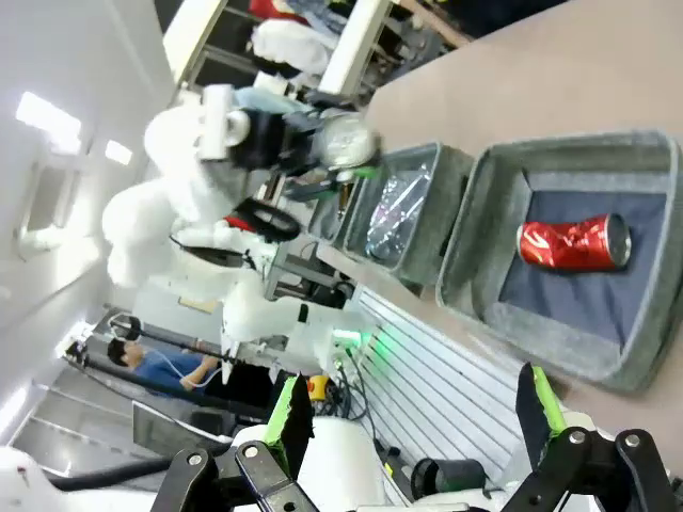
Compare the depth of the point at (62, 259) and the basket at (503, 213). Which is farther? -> The farther one is the point at (62, 259).
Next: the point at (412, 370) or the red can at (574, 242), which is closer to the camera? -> The red can at (574, 242) is closer.
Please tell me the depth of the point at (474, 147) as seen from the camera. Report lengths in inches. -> It's about 24.3 inches away.
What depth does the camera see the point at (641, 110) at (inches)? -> Maybe 12.5 inches.
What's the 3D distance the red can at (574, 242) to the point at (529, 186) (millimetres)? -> About 156 millimetres.
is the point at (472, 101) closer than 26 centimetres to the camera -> no
